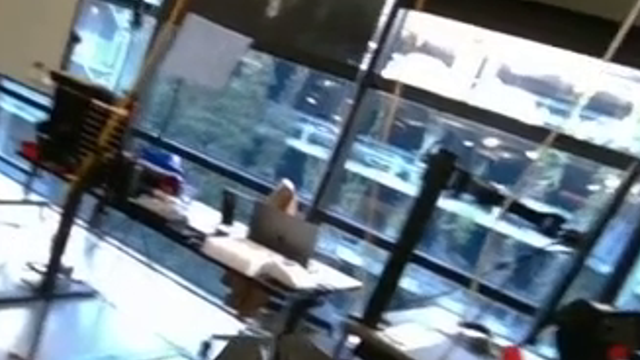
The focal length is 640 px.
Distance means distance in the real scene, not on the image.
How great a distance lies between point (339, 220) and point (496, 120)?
3.150 ft

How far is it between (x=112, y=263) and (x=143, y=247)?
23.1 cm

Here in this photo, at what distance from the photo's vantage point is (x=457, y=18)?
3.483m

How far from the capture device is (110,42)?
3.998 metres

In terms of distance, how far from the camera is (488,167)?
11.307 ft

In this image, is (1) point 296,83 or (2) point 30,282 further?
(1) point 296,83

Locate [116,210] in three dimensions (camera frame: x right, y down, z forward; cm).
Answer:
(-82.2, 12.0, 247.3)

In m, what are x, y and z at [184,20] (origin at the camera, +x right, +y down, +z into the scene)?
(-0.749, -0.870, 3.509)

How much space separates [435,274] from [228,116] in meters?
1.530

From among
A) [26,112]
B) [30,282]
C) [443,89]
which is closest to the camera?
[30,282]

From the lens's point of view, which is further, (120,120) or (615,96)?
(615,96)

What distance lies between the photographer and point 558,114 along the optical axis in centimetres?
334.8

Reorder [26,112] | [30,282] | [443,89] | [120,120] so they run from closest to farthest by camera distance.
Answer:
[120,120] < [30,282] < [443,89] < [26,112]

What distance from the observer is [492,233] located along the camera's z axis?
11.208 ft

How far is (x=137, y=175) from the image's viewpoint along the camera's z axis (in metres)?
2.530

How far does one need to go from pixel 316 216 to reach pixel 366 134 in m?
0.542

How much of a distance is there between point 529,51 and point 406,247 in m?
2.334

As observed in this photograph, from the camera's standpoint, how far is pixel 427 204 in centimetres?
132.4

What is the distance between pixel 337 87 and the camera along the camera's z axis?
368.9cm

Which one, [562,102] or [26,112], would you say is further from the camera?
[26,112]

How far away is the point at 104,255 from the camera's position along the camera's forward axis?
395.7 cm

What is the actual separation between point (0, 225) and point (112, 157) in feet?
5.767

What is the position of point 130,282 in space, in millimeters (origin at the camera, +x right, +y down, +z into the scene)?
(-1159, 624, 3715)
